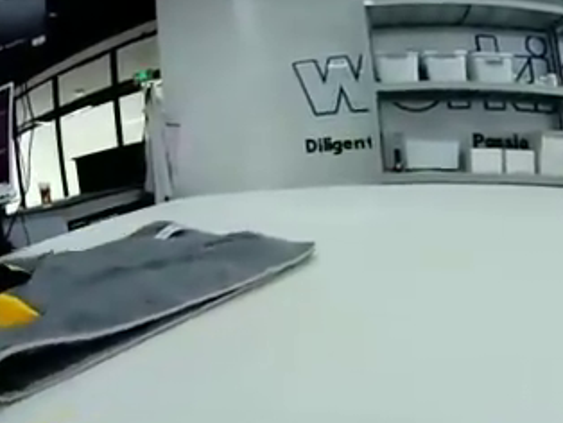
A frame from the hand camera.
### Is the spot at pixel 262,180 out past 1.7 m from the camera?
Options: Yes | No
Yes

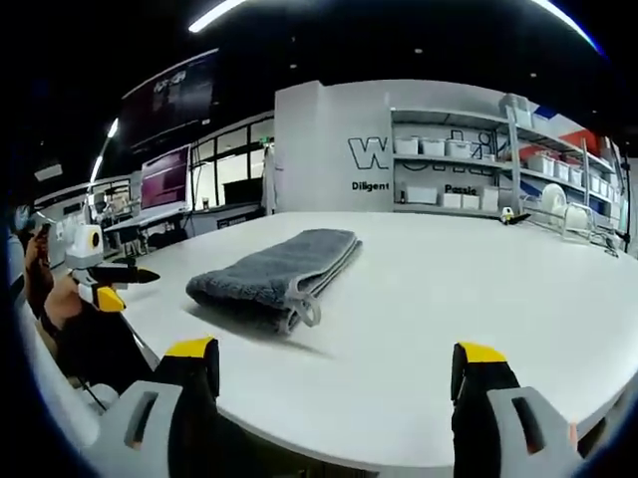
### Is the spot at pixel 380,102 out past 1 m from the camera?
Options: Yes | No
Yes

